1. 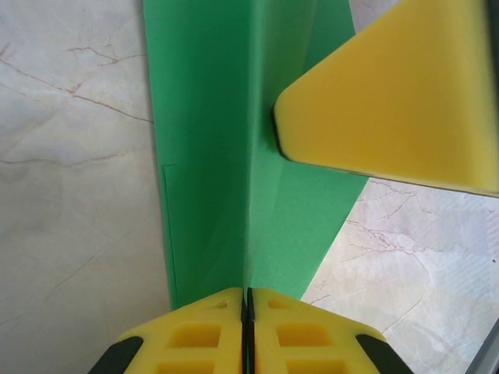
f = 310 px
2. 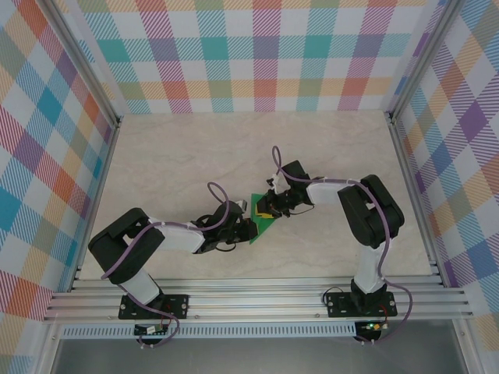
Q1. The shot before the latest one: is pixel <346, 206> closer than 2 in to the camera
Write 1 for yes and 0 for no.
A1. 0

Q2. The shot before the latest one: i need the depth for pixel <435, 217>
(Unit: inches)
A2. In camera coordinates, pixel <435, 217> has a depth of 8 in.

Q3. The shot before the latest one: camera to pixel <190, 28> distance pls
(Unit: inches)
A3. Pixel <190, 28> sits 4 in from the camera.

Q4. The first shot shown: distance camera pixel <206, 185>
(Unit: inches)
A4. Relative to the camera, pixel <206, 185> sits at a depth of 4 in.

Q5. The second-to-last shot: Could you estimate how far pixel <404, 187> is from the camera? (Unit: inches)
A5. The camera is separated from pixel <404, 187> by 7 in.

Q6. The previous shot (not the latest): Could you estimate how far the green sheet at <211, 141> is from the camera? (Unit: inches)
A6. The picture puts the green sheet at <211, 141> at a depth of 4 in.

